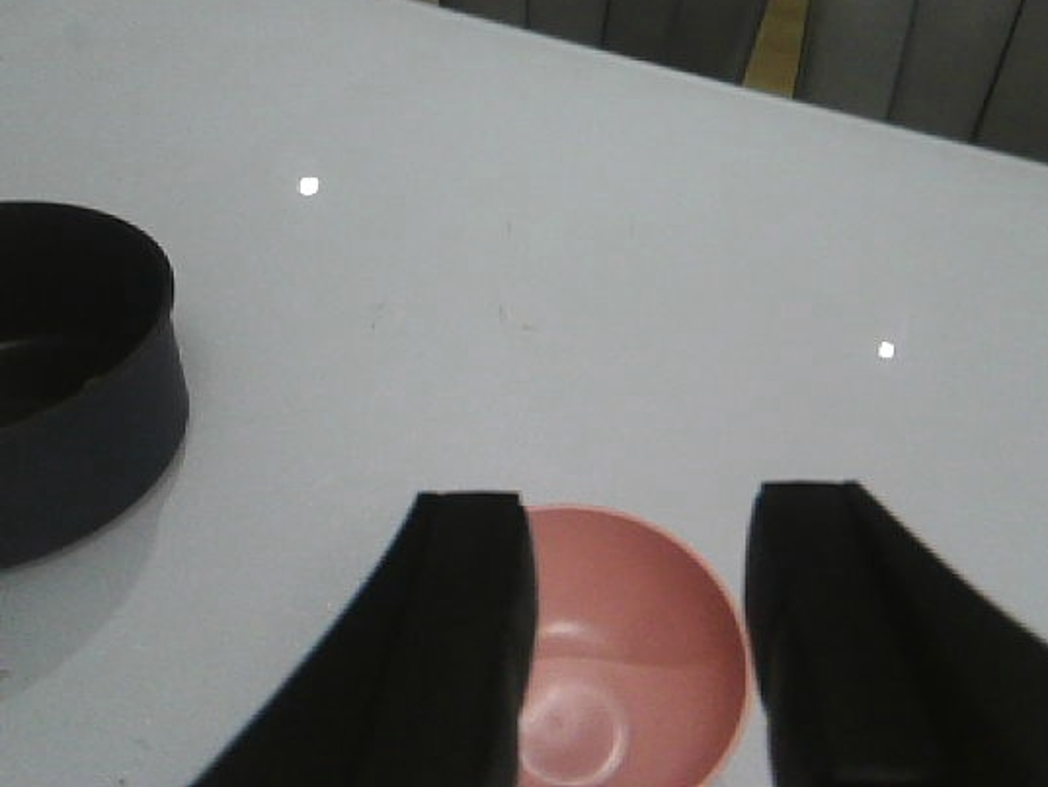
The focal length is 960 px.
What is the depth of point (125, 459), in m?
0.43
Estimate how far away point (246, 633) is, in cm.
40.5
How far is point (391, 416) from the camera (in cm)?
50.9
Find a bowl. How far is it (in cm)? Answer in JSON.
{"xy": [92, 387], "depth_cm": 39.2}
